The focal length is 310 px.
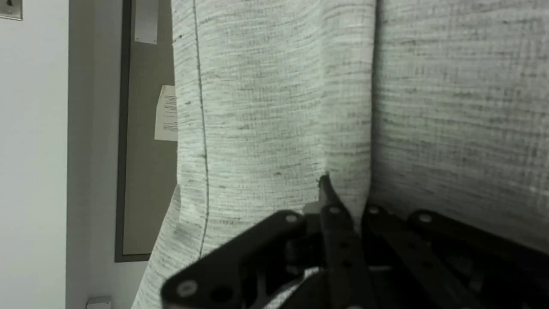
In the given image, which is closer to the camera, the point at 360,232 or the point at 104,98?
the point at 360,232

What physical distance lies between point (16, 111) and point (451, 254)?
55.89 inches

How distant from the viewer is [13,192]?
1.145 metres

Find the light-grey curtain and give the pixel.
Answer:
(266,112)

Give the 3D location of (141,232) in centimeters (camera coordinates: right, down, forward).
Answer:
(-70.4, 40.6, 165.1)

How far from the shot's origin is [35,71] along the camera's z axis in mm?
1122

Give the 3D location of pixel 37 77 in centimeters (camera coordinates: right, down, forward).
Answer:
(-85.4, -27.9, 112.7)

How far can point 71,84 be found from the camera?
1191mm

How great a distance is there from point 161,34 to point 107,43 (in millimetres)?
260

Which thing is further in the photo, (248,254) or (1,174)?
(1,174)

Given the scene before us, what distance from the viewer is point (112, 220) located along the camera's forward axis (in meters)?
1.572

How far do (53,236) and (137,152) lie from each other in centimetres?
52.1

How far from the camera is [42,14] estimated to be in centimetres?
110.7

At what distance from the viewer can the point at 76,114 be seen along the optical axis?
49.77 inches

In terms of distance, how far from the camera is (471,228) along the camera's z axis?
11.2cm

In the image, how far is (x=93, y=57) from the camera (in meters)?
1.411

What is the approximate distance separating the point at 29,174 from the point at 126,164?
0.445 m

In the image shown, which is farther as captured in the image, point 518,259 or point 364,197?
point 364,197
